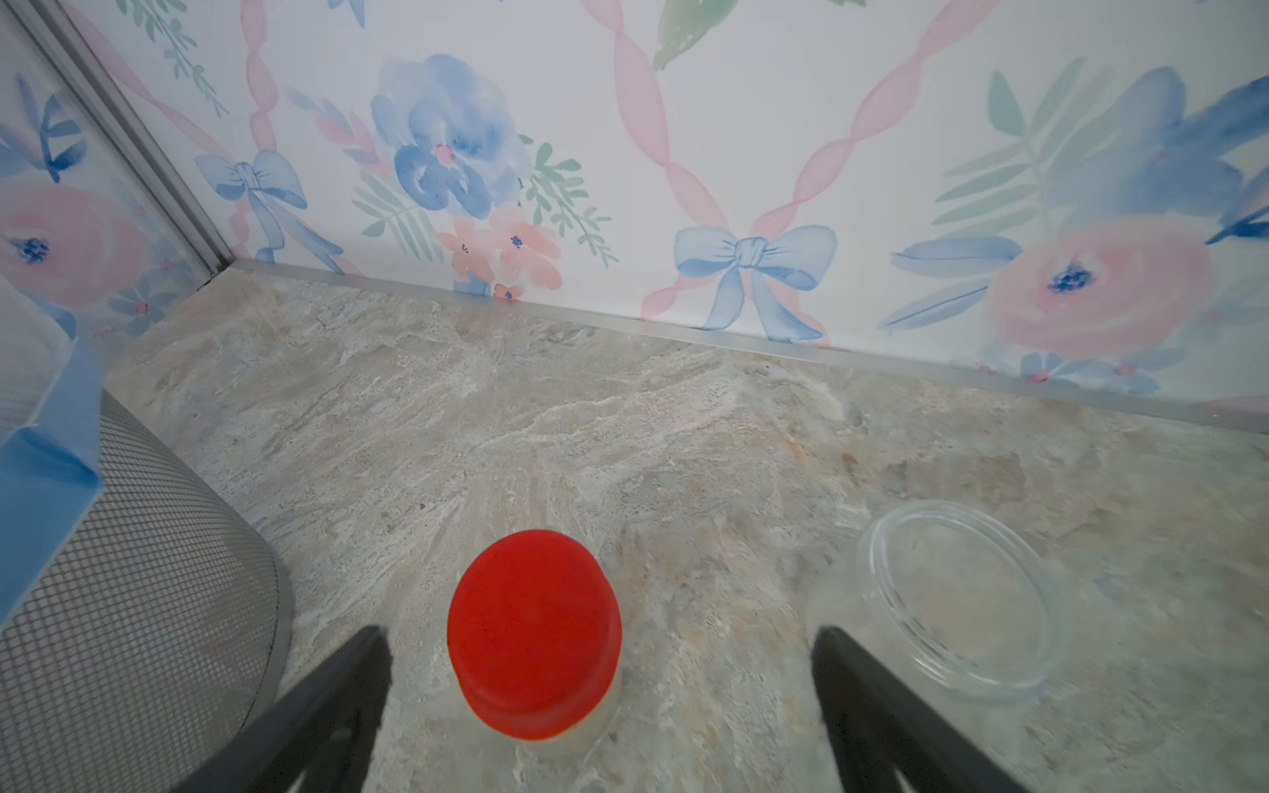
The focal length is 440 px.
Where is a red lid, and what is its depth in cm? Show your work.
Position in the image: (535, 618)
Edge pixels: (456, 674), (613, 595)
Size in the image = √((613 - 456)² + (674 - 595)²) = 176 px
Physical size ≈ 6.4 cm
Depth = focal length × physical size / size in the image = 440 × 6.4 / 176 = 16.0 cm
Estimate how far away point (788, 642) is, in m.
0.283
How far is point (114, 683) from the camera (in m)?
0.186
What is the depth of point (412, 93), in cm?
40.9
